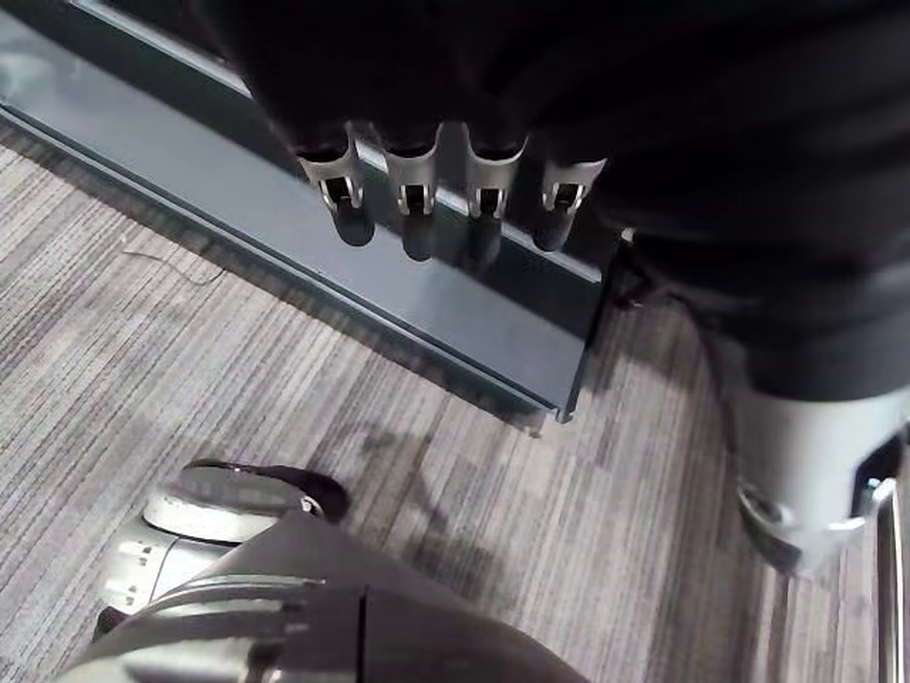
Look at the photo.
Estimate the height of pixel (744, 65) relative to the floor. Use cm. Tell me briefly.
Its height is 56.8 cm.
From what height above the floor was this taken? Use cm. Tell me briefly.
It's 59.5 cm up.
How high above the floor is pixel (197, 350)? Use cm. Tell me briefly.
It's 0.0 cm up.
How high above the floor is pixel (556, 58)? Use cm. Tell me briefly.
Its height is 55.6 cm.
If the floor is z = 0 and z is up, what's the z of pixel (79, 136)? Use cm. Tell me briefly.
It's 13.9 cm up.
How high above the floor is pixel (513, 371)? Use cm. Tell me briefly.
It's 13.3 cm up.
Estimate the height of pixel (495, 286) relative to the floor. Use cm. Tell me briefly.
It's 13.3 cm up.
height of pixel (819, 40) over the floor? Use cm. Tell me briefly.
Its height is 57.3 cm.
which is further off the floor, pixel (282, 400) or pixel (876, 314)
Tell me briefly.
It's pixel (876, 314).
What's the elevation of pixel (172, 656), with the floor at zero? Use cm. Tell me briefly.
It's 41.3 cm up.
